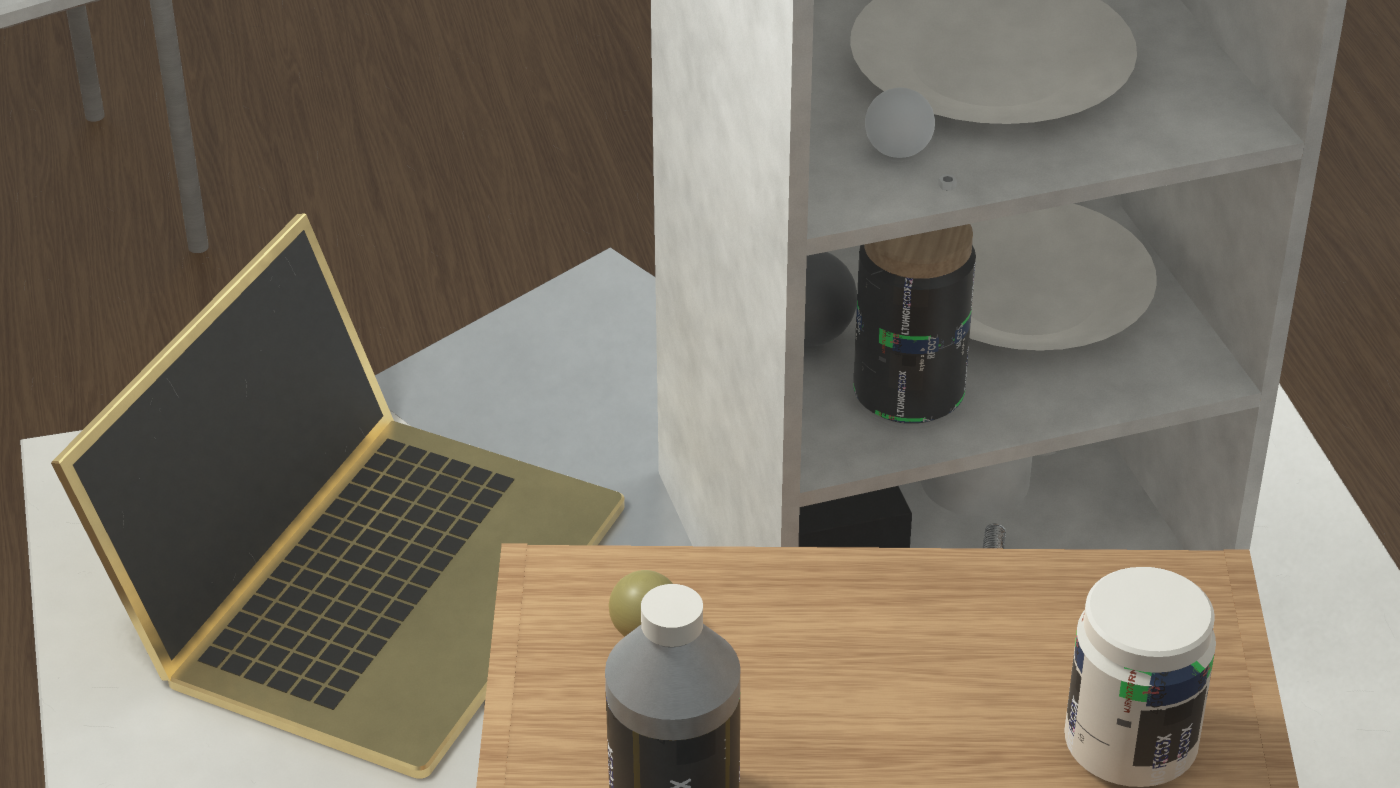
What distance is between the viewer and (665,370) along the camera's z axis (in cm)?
195.3

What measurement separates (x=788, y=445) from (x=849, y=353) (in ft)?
0.518

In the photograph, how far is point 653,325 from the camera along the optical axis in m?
2.184

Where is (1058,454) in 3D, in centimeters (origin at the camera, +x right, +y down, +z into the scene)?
(27.4, 4.6, 204.2)

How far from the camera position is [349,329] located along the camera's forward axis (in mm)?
2028

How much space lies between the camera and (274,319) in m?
1.952

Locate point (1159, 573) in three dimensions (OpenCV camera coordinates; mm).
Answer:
(235, 92, 1369)

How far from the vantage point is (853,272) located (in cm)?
188.6

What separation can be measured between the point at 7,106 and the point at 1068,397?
100.92 inches

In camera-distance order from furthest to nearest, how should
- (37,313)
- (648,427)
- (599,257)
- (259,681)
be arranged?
(37,313), (599,257), (648,427), (259,681)

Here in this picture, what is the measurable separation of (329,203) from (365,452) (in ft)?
5.824

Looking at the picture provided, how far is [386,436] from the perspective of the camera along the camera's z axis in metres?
2.060

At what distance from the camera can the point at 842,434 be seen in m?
1.752

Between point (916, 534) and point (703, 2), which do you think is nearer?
point (703, 2)

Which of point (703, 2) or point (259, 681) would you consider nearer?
point (703, 2)

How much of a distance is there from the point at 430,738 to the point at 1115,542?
526 millimetres

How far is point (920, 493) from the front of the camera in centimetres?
200.8
